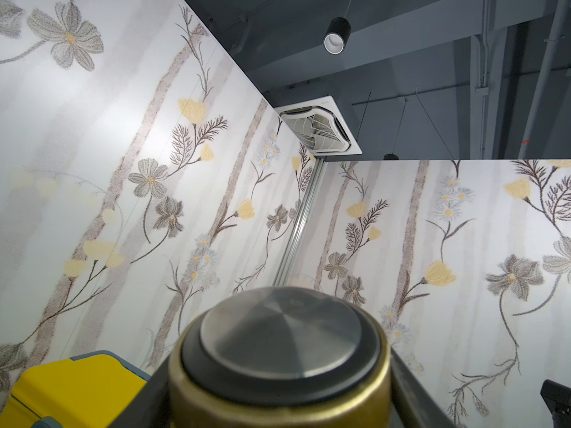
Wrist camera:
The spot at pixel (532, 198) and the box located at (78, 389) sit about 110.9 cm from each other.
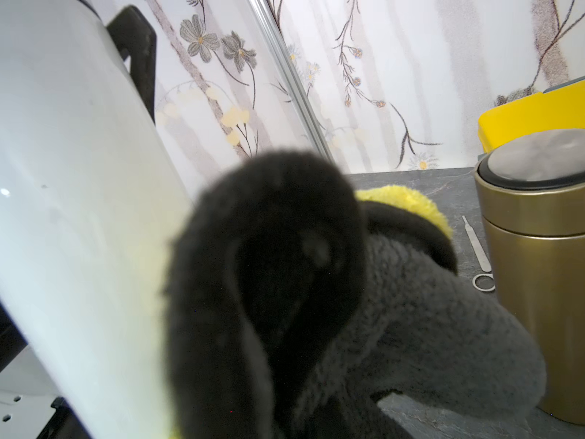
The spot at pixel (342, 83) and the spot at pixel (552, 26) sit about 40.5 cm from each other.
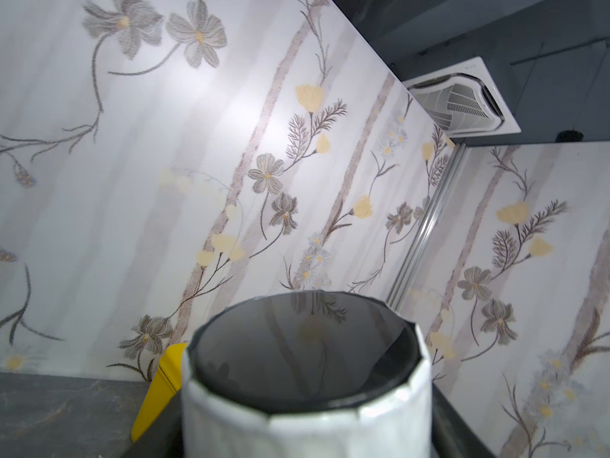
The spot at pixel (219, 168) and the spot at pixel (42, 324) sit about 42.4 cm from each other.
